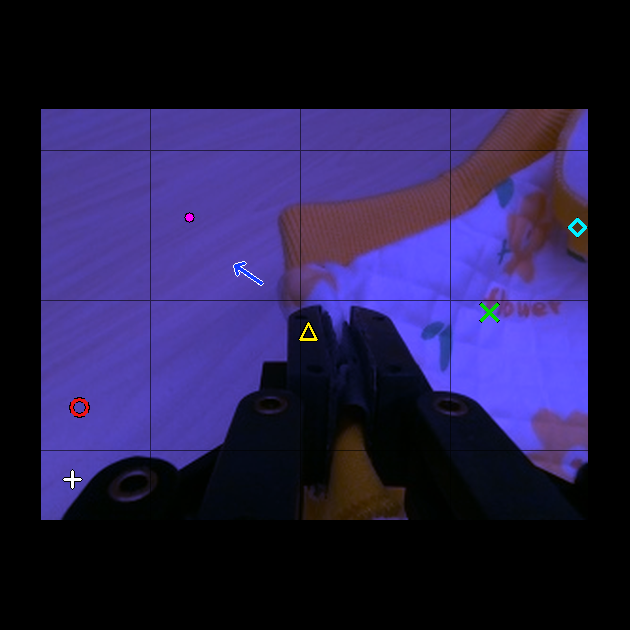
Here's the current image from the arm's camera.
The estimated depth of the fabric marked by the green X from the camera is 13 cm.
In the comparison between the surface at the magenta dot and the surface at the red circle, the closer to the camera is the surface at the red circle.
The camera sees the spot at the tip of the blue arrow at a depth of 24 cm.
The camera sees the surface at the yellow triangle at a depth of 9 cm.
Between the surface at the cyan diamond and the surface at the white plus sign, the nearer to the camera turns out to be the surface at the cyan diamond.
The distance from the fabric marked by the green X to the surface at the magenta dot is 19 cm.
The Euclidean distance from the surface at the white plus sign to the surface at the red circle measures 3 cm.
